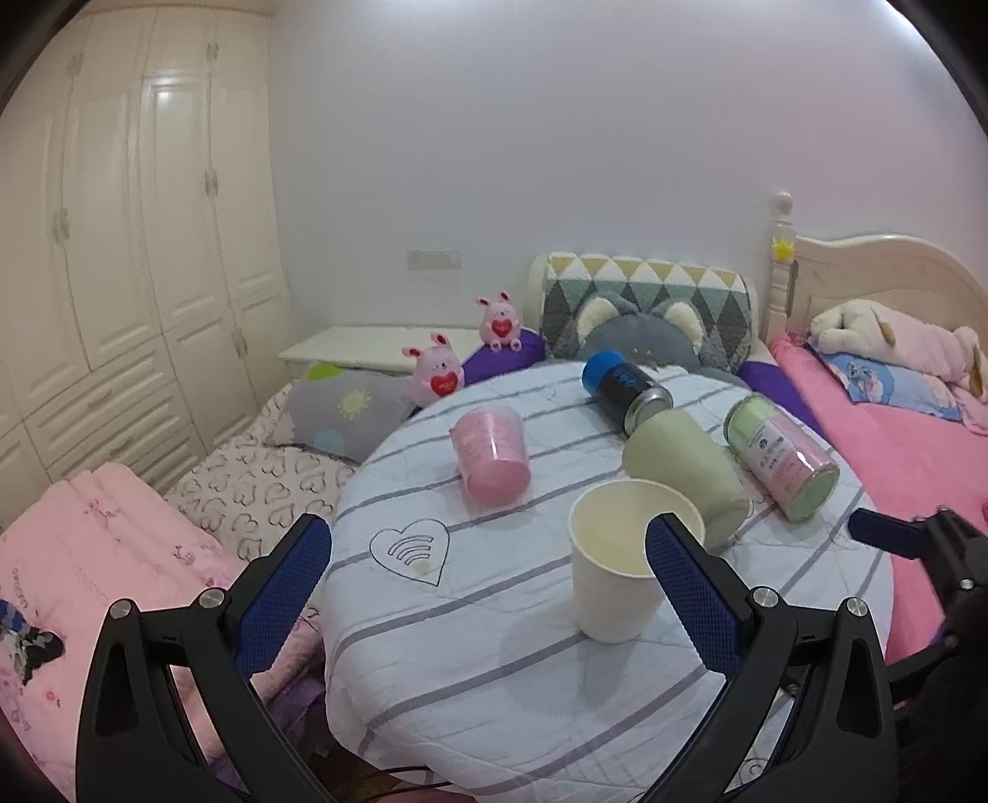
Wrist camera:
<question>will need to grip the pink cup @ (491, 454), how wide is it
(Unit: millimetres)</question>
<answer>58 mm, roughly.</answer>
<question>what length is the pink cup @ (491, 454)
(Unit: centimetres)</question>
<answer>That's around 9 cm.</answer>
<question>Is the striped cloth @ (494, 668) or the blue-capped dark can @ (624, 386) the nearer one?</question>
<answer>It looks like the striped cloth is nearer.</answer>
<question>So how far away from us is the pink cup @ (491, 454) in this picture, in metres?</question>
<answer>I'd say 0.30 m.</answer>
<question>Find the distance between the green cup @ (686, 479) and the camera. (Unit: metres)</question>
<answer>The green cup @ (686, 479) sits about 0.25 m away.</answer>
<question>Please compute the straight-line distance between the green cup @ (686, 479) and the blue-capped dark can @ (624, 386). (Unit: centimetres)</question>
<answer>16 cm or so.</answer>
